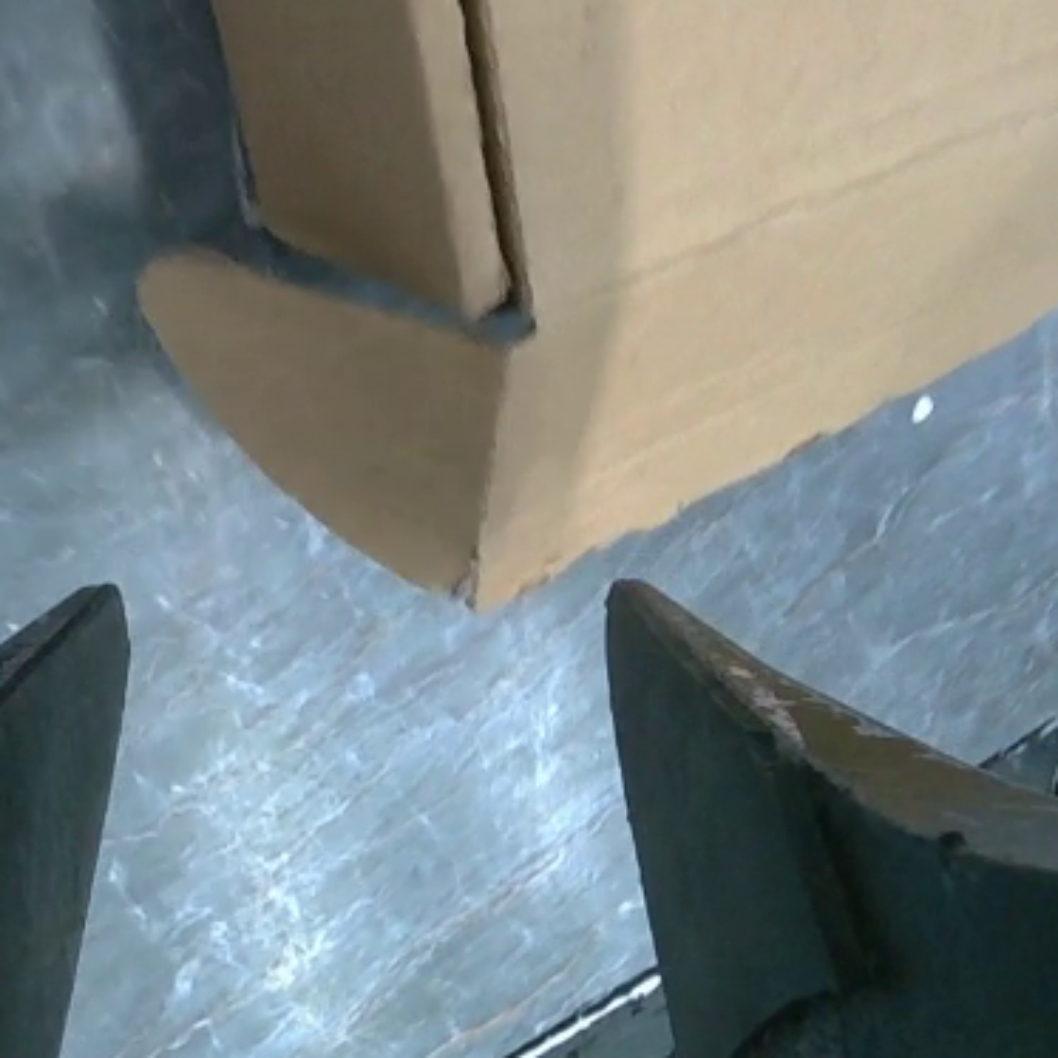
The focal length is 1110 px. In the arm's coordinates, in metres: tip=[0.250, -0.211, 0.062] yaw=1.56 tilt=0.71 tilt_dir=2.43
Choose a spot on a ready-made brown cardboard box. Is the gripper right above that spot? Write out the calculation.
Ready-made brown cardboard box: at (784, 83)
Spot straight below the gripper: (211, 485)
Gap right in the image ≈ 0.051 m
Gap up in the image ≈ 0.067 m
Image right, in the arm's axes = (cos(yaw), sin(yaw)) = (cos(1.56), sin(1.56)) = (0.011, 1.000)
Image up, in the arm's axes = (-sin(yaw), cos(yaw)) = (-1.000, 0.011)
Move = gap right × image right + gap up × image up = 0.051 × (0.011, 1.000) + 0.067 × (-1.000, 0.011) = (-0.066, 0.052) m
New position = tip + move = (0.250, -0.211) + (-0.066, 0.052) = (0.184, -0.159) m
Distance to move = √((-0.066)² + 0.052²) = 0.084 m
Lined up (within 0.02 m)? 0.084 ≥ 0.02, so no
